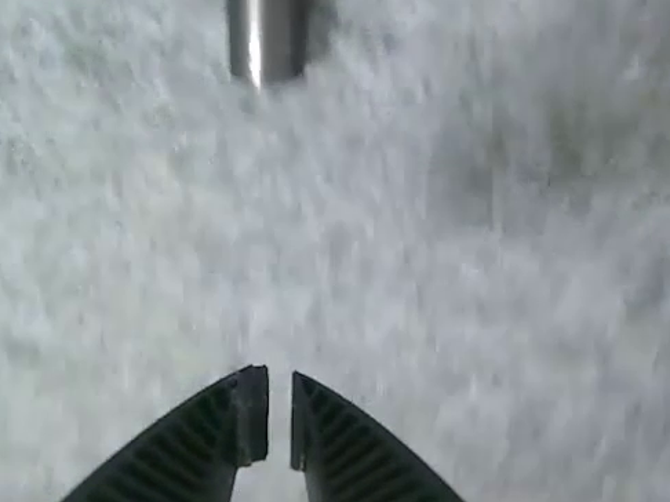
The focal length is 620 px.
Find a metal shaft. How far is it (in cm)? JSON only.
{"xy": [269, 17], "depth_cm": 14.6}
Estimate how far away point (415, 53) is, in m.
0.15
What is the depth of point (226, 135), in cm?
16.2
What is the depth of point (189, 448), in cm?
10.4
